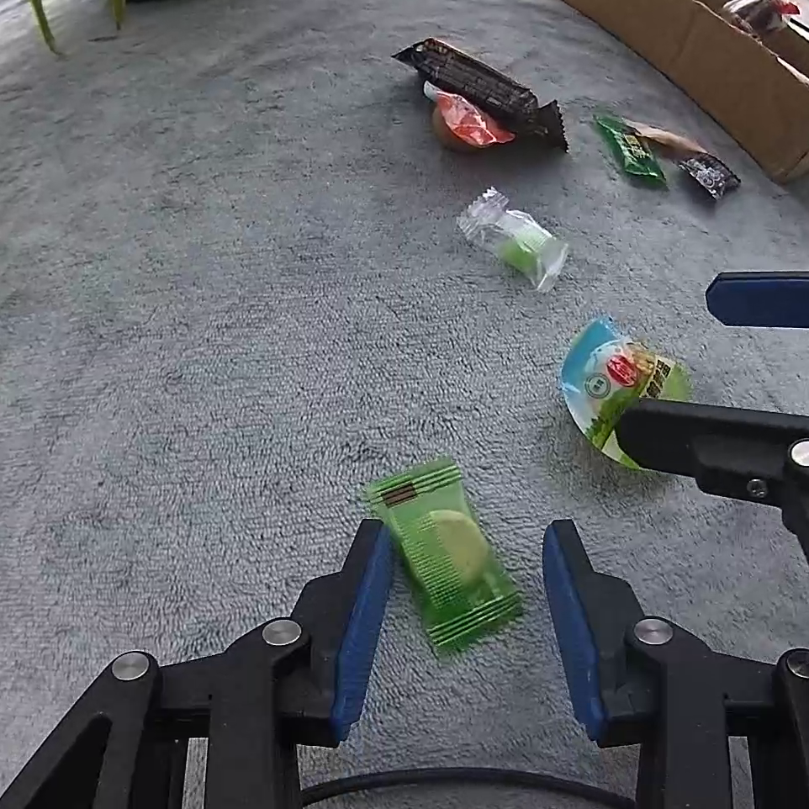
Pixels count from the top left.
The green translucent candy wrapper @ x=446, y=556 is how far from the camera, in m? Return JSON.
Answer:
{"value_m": 0.123}
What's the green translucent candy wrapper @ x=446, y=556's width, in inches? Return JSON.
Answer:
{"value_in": 0.9}
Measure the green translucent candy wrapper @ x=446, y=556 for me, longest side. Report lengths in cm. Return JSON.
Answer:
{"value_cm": 4.6}
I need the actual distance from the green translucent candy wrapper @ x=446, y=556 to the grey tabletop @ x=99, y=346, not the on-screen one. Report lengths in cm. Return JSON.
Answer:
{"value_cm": 11.7}
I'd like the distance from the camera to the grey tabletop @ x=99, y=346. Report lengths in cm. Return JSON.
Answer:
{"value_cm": 12.5}
